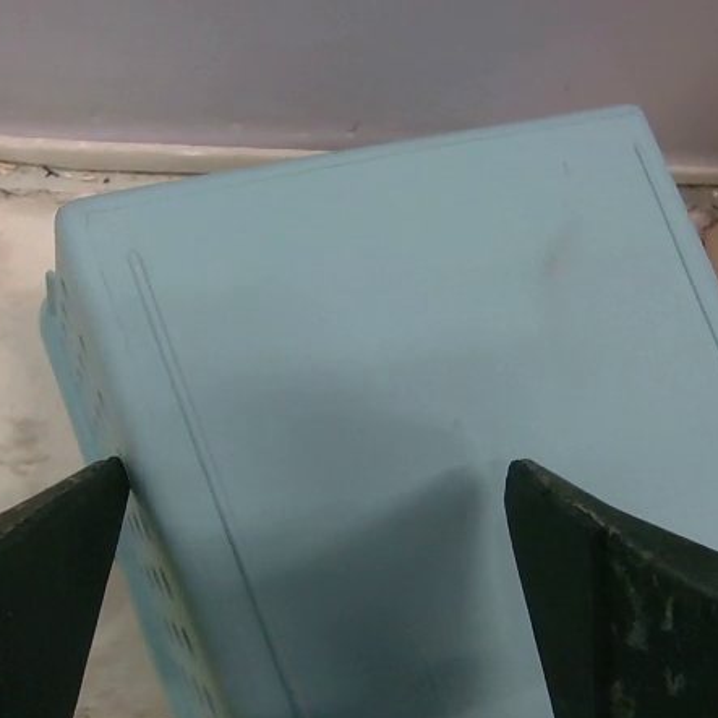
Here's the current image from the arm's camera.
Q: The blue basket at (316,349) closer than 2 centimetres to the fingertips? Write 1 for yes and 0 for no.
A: 0
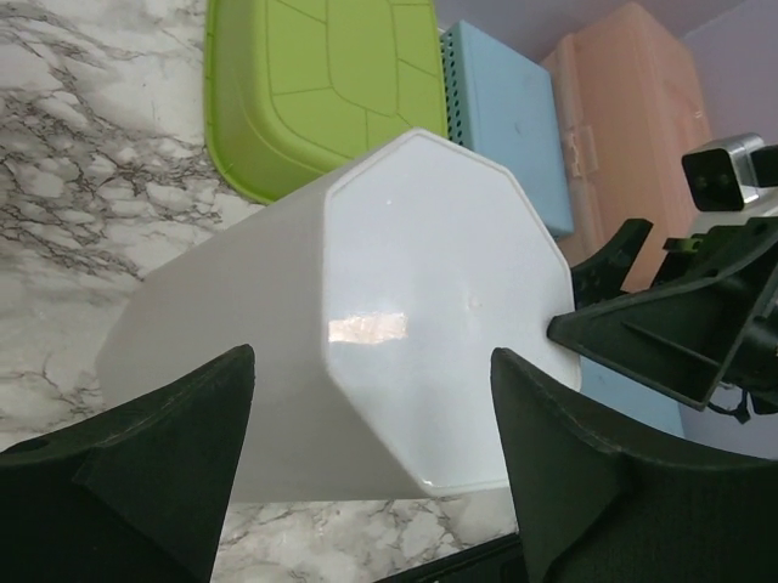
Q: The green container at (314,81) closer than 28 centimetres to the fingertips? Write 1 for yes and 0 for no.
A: 0
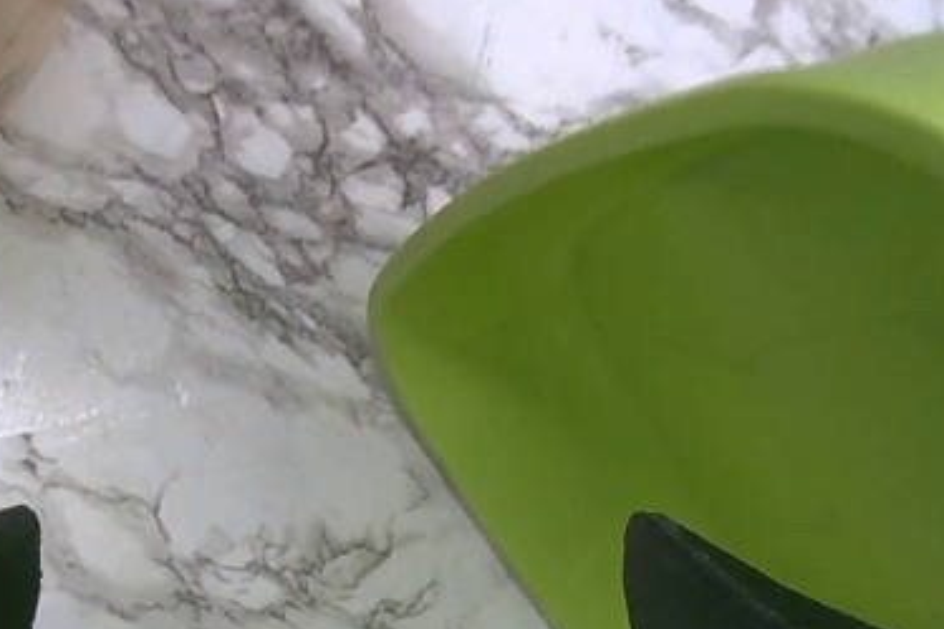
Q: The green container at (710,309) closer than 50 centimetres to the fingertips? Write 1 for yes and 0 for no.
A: 1
